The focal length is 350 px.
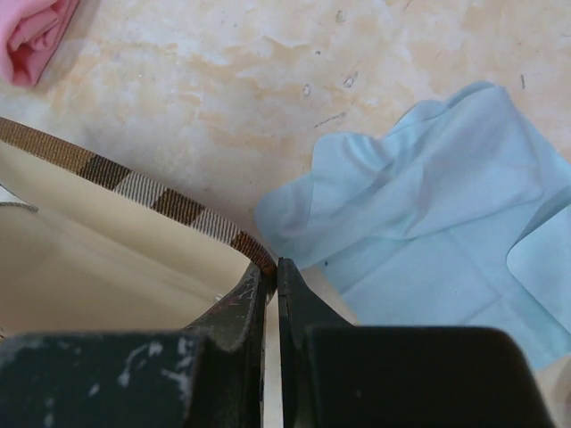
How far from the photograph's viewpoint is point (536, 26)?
7.31 inches

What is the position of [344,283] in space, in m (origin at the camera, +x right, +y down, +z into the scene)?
(0.032, 0.036, 0.190)

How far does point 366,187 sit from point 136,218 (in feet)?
0.379

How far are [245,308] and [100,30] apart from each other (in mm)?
216

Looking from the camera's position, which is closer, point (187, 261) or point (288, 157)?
point (187, 261)

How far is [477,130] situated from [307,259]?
0.108m

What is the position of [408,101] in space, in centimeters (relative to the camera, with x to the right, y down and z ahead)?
(6.8, -6.4, 19.2)

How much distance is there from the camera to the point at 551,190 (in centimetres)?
17.7

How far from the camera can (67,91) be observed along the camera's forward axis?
8.55 inches

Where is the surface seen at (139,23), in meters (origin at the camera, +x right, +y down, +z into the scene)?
(-0.090, -0.119, 0.214)

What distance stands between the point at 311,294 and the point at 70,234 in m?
0.148

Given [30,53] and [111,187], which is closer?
[111,187]

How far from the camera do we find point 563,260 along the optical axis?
16.9cm

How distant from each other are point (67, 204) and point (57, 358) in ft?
0.548

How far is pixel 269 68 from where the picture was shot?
0.664 ft

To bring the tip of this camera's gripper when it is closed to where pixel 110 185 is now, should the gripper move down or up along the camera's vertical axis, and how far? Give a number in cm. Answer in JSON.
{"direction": "up", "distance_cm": 3.2}

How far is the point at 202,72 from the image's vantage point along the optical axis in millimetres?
207

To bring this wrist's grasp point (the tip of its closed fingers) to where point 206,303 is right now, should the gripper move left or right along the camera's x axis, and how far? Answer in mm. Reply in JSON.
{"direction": "left", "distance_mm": 37}

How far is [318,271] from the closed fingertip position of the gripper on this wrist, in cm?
5.0

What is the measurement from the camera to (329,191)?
191 millimetres

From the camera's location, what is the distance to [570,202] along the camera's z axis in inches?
6.83

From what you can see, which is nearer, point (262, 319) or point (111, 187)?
point (262, 319)

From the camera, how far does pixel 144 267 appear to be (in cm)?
18.3

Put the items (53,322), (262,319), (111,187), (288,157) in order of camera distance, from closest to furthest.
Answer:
(262,319)
(111,187)
(53,322)
(288,157)

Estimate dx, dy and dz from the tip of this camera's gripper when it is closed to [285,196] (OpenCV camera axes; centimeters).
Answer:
(0.4, -3.2, 4.7)

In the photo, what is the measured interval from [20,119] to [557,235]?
31.5 centimetres

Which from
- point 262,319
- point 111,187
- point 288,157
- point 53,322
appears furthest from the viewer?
point 288,157
